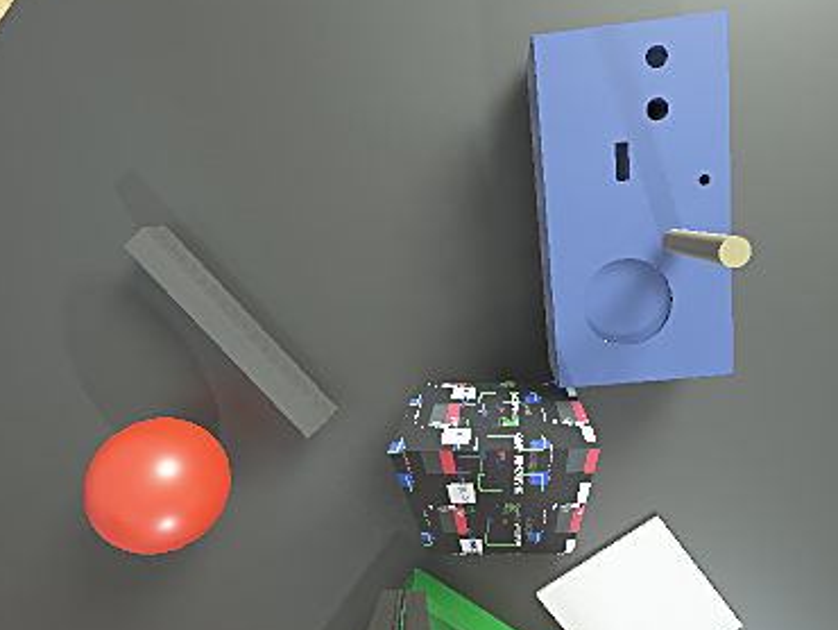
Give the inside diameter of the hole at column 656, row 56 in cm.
0.9
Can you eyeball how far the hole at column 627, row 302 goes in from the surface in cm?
0.3
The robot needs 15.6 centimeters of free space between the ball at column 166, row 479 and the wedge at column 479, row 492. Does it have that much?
no
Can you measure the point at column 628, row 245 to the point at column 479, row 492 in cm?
12.7
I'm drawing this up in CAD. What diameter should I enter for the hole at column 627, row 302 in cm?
3.9
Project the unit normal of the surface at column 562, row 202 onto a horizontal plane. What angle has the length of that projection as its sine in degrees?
0
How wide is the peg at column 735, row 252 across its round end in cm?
1.0
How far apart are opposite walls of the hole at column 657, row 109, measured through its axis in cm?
0.9
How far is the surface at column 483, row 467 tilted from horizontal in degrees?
42
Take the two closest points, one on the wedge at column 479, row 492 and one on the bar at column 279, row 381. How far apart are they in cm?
4.6
